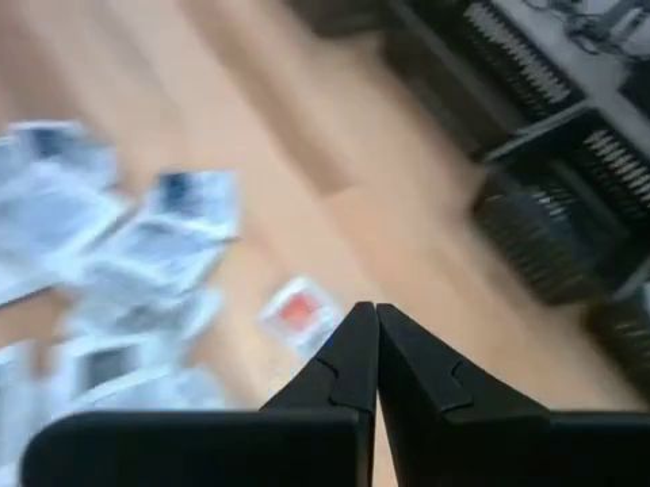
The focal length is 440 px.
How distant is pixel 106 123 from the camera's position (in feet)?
0.85

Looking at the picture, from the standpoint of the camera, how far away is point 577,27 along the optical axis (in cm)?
224.8

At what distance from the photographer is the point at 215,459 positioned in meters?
0.04

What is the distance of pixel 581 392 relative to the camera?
26.8cm

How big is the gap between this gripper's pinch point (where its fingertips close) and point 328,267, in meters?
0.15

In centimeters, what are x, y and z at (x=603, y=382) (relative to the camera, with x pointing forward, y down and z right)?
(27.7, 8.9, 17.9)

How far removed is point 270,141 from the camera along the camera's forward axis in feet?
0.95

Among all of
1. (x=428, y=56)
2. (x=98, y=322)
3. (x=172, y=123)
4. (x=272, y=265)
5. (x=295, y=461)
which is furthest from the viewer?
(x=428, y=56)

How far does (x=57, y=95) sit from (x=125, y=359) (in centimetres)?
16.8

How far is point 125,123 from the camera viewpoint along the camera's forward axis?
0.26 meters

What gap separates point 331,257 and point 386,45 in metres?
0.20

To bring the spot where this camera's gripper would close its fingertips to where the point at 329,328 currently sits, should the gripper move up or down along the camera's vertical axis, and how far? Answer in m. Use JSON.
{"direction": "down", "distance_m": 0.027}

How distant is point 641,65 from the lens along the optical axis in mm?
1980

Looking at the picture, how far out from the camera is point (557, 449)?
0.04 metres

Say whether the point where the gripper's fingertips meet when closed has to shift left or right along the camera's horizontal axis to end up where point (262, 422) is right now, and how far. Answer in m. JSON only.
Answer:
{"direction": "left", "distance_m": 0.018}

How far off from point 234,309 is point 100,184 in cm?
9.7

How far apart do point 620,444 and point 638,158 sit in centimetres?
37.7

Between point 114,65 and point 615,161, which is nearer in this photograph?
point 114,65

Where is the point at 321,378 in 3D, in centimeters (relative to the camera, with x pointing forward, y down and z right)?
(6.7, 2.1, 0.0)

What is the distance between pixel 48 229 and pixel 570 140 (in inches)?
14.43

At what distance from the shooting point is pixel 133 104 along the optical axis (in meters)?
0.27

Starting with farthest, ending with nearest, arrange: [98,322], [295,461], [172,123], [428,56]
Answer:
[428,56], [172,123], [98,322], [295,461]

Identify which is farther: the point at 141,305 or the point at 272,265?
the point at 272,265

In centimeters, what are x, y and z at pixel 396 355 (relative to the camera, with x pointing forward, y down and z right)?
(8.0, 2.0, 1.3)

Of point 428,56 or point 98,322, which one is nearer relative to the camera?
point 98,322

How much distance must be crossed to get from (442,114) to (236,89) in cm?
15.9

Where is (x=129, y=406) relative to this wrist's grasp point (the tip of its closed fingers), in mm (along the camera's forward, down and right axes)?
(73, 48, -93)
